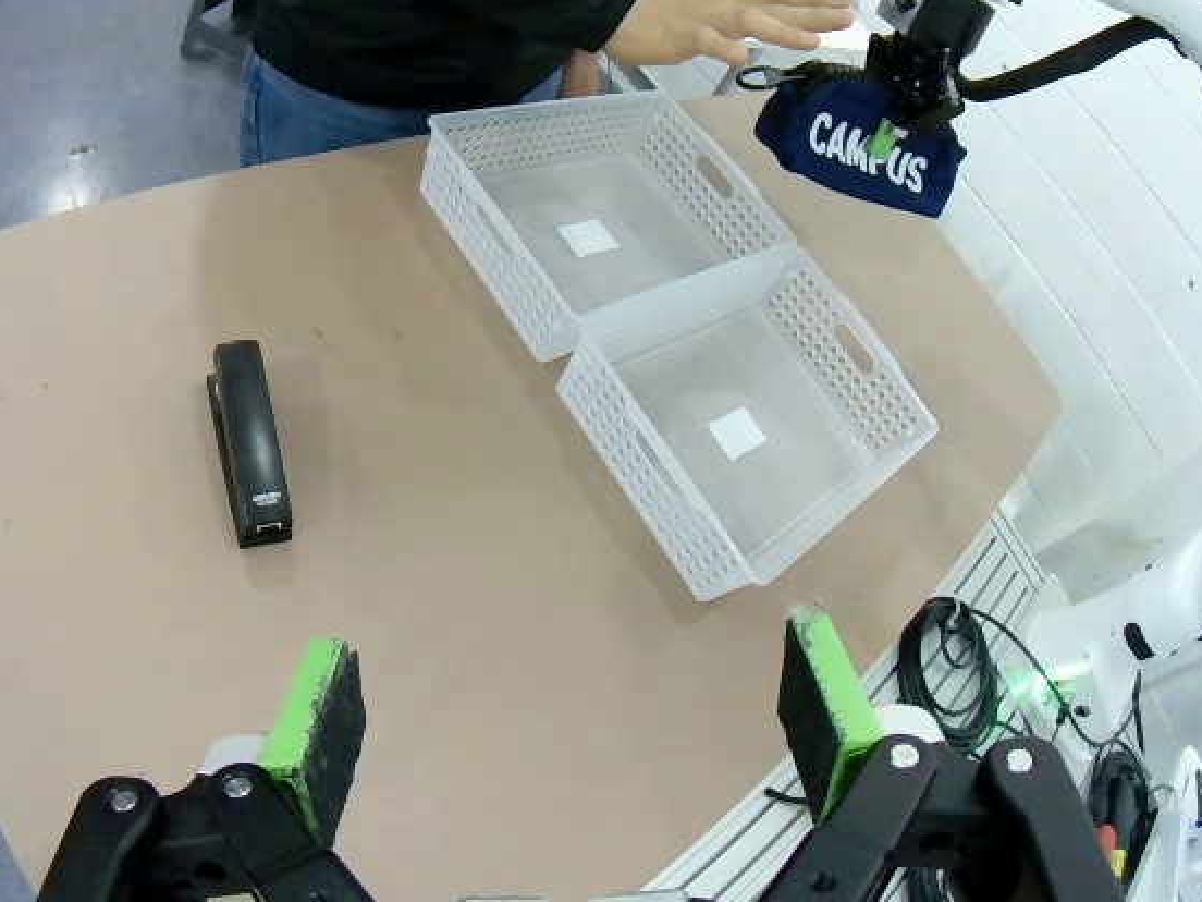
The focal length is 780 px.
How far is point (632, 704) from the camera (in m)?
0.48
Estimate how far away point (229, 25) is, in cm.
189.7
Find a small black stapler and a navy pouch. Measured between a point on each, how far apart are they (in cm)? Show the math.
Small black stapler: at (240, 399), depth ~ 42.7 cm
Navy pouch: at (819, 118), depth ~ 54.9 cm
Difference in the image plane ~ 44.6 cm
Depth difference = 54.9 - 42.7 = 12.2 cm
Distance = sqrt(difference in the image plane**2 + depth difference**2) = sqrt(44.6**2 + 12.2**2) = 46.2 cm
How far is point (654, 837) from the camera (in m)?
0.44
